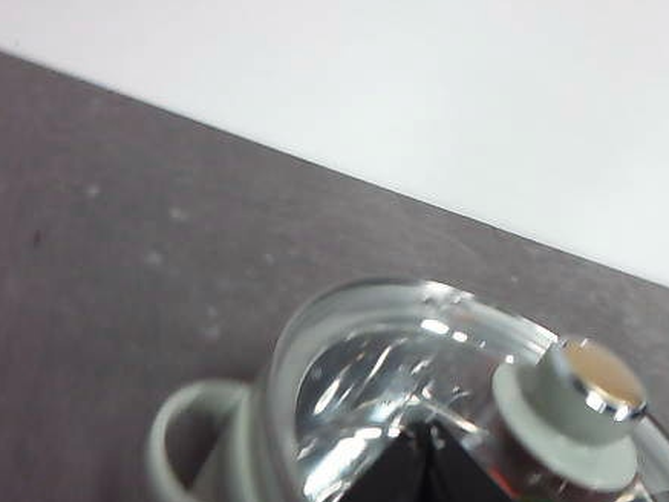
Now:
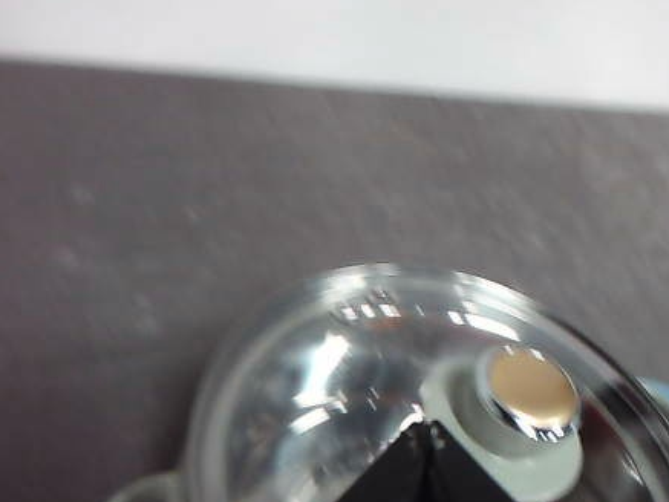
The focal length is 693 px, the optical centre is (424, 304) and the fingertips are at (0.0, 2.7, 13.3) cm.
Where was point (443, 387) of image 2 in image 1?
[514, 376]
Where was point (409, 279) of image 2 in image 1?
[478, 311]
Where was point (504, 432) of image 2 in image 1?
[574, 402]
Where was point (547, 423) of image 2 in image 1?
[616, 401]
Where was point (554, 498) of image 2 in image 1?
[606, 487]
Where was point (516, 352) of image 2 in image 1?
[591, 346]
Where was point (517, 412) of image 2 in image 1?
[591, 384]
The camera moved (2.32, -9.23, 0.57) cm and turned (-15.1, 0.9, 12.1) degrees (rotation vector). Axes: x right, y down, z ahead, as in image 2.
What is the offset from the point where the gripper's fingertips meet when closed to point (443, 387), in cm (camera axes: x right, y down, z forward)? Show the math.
Same point in image 1: (514, 376)
Lens distortion: small
With the camera's turn undone = (514, 376) rotated by (15.1, -0.9, -12.1) degrees = (498, 174)
Parallax in y = 174 − 387 = -213 px
Pixels from centre = 174 − 304 = -130 px
Depth = (focal length × move down − pixels from centre × move ahead) ÷ parallax = (693 × (-9.23) − (-130) × 0.57) ÷ (-213) = (-6396.39 − (-74.1)) ÷ (-213) = -6322.29 ÷ (-213) = 29.7 cm
Right of the camera = (x − centre x) × depth ÷ focal length = (443 − 424) × 29.7 ÷ 693 = 0.8 cm
Down from the camera = (y − centre y) × depth ÷ focal length = (387 − 304) × 29.7 ÷ 693 = 3.6 cm
From the fingertips = (right, down, depth) − fingertips = (0.8, 3.6, 29.7) − (0.0, 2.7, 13.3) = (0.8, 0.9, 16.4) cm
Would the fingertips close on that exact spot? no
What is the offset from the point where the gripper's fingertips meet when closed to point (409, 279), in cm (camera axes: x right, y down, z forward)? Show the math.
Same point in image 1: (478, 311)
Lens distortion: small
With the camera's turn undone = (478, 311) rotated by (15.1, -0.9, -12.1) degrees = (449, 115)
Parallax in y = 115 − 279 = -164 px
Pixels from centre = 115 − 304 = -189 px
Depth = (focal length × move down − pixels from centre × move ahead) ÷ parallax = (693 × (-9.23) − (-189) × 0.57) ÷ (-164) = (-6396.39 − (-107.73)) ÷ (-164) = -6288.66 ÷ (-164) = 38.3 cm
Right of the camera = (x − centre x) × depth ÷ focal length = (409 − 424) × 38.3 ÷ 693 = -0.8 cm
Down from the camera = (y − centre y) × depth ÷ focal length = (279 − 304) × 38.3 ÷ 693 = -1.4 cm
From the fingertips = (right, down, depth) − fingertips = (-0.8, -1.4, 38.3) − (0.0, 2.7, 13.3) = (-0.8, -4.1, 25.0) cm
Would the fingertips close on that exact spot? no
